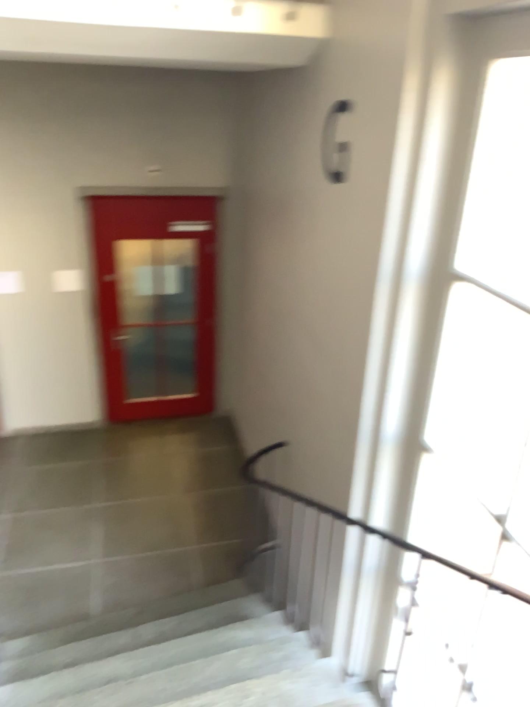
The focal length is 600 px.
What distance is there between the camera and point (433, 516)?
269cm

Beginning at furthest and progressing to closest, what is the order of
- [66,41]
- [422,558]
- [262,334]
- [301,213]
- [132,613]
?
[262,334], [132,613], [301,213], [66,41], [422,558]

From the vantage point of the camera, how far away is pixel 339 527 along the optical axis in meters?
3.43

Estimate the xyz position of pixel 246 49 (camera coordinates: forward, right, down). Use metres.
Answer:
(3.17, -0.11, -1.61)

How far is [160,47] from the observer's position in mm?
3008

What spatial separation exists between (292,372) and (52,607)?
228cm

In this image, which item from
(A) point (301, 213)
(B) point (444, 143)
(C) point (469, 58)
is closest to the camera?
(C) point (469, 58)

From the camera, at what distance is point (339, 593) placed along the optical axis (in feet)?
11.4

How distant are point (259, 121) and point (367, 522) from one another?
10.1ft

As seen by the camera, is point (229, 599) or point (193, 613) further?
point (229, 599)

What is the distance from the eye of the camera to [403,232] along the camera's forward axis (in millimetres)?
2596

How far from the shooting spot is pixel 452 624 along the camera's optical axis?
253 cm

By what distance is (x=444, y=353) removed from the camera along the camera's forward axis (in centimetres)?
272

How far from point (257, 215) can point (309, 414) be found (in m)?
1.82

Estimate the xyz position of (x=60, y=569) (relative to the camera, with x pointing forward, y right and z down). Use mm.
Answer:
(4477, -1545, 1635)

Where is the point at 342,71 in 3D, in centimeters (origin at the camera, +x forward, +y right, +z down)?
(291, 37, -137)

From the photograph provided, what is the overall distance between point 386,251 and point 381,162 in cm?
38

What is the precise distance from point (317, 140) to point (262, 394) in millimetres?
2214

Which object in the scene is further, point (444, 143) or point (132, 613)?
point (132, 613)

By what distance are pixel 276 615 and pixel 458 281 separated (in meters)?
2.34

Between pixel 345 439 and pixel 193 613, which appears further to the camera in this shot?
pixel 193 613

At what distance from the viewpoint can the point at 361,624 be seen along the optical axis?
3.48 meters

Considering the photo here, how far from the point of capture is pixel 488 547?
2330mm
